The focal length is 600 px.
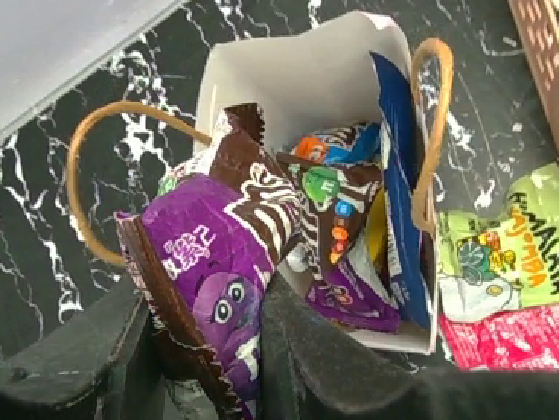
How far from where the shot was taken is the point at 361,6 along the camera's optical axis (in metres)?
0.485

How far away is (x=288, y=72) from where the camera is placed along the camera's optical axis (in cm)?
31.9

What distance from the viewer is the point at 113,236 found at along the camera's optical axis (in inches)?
20.49

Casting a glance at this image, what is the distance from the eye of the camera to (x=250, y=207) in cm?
13.1

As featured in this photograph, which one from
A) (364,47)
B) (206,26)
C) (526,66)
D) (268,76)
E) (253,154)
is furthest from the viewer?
(206,26)

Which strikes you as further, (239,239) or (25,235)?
(25,235)

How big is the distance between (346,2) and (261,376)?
1.400ft

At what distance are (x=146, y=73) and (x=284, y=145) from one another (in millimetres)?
219

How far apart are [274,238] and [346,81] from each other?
0.219 meters

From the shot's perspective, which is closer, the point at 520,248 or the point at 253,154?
the point at 253,154

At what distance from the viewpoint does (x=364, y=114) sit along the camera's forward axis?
1.237ft

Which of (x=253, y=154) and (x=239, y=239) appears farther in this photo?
(x=253, y=154)

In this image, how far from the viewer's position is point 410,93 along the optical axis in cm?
29.9

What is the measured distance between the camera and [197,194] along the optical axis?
12.5 cm

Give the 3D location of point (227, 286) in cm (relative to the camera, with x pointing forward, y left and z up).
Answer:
(11.6, 1.0, -1.5)

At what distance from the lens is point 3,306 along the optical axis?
54.4 cm

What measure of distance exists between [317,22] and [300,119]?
15.2 centimetres

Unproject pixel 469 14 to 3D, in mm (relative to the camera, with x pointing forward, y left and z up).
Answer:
(459, -142, 147)

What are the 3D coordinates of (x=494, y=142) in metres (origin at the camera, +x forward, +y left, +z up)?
(0.441, -0.152, 0.049)

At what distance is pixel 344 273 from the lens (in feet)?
1.126

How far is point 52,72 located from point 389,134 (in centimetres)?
39.0

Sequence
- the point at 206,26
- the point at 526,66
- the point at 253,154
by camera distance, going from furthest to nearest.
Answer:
the point at 206,26
the point at 526,66
the point at 253,154

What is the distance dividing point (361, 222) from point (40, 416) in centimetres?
28.1
